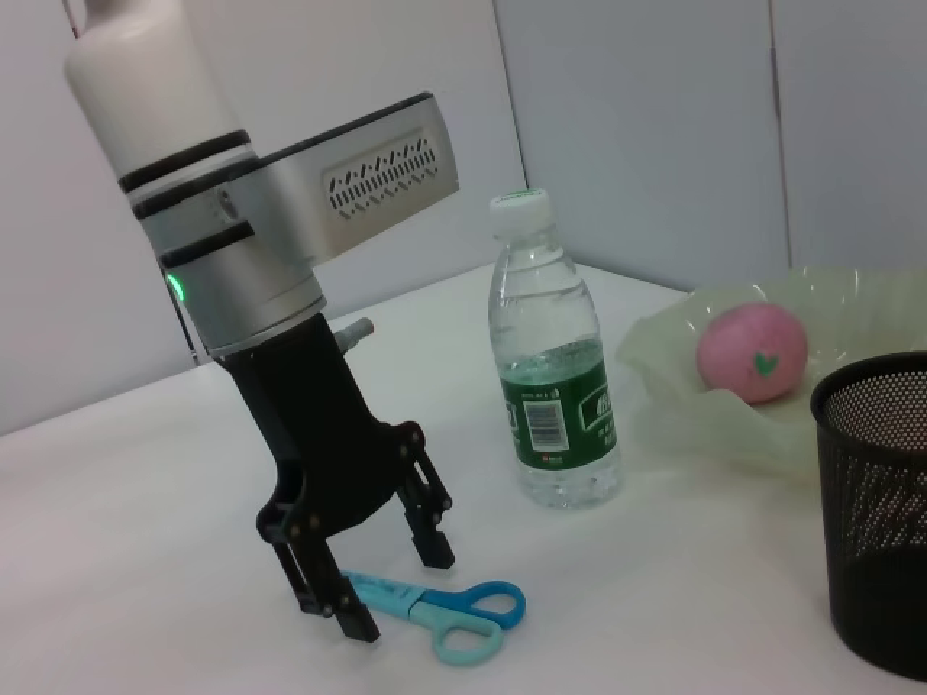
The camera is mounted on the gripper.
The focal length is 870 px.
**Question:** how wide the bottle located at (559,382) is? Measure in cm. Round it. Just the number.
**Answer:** 6

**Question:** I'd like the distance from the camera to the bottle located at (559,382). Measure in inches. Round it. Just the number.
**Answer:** 18

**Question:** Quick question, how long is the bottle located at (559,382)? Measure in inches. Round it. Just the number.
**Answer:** 7

